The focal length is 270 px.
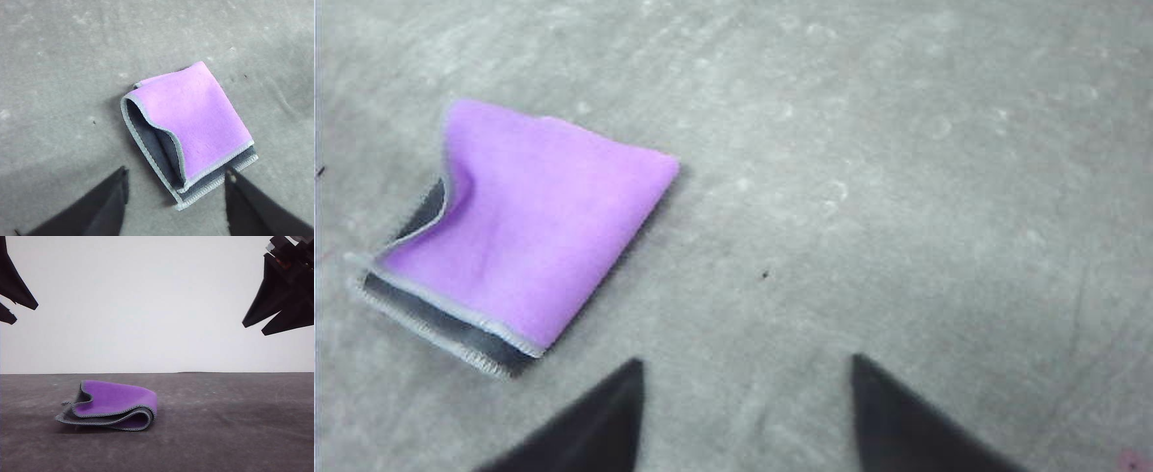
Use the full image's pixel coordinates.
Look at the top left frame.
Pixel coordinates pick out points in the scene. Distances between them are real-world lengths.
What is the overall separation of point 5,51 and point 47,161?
5.11 inches

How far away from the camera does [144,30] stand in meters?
0.363

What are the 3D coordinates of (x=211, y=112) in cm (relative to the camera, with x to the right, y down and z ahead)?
(5.9, -0.5, 29.3)

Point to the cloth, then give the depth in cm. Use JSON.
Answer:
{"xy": [189, 128], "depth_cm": 27.7}

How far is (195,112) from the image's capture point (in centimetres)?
28.6

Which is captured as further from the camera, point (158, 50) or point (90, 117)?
point (158, 50)

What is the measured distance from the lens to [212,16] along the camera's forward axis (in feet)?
1.358

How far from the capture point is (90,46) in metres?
0.328

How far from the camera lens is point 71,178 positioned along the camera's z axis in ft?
0.843

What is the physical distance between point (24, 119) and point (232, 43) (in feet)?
0.957

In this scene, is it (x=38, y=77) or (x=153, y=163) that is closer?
(x=153, y=163)

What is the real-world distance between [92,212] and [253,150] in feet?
0.860

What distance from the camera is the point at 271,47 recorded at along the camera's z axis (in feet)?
1.373

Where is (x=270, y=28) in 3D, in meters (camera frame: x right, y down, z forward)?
(0.191, -0.150, 0.443)

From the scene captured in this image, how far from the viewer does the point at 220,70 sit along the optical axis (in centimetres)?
36.4

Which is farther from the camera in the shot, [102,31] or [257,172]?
[102,31]

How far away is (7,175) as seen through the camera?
24.5 centimetres

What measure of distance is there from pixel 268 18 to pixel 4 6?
0.390 meters
